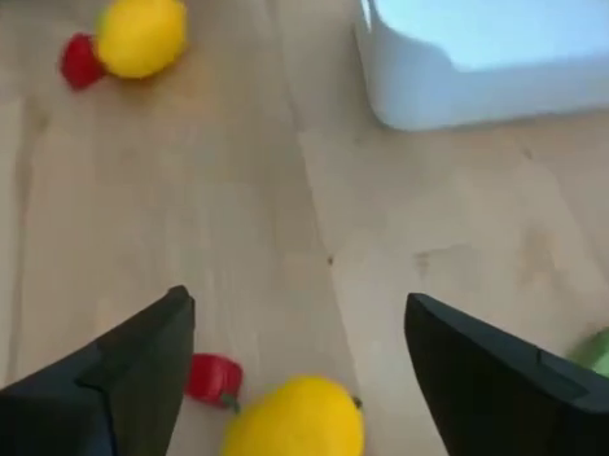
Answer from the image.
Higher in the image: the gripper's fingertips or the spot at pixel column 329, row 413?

the gripper's fingertips

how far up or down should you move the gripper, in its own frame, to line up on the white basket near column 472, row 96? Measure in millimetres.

46 mm up

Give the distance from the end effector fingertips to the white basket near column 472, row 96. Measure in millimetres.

187 mm

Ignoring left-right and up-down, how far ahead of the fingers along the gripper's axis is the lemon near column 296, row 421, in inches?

1.4 in

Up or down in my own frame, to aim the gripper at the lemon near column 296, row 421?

down

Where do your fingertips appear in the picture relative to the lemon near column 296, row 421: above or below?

above

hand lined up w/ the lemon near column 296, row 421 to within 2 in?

no

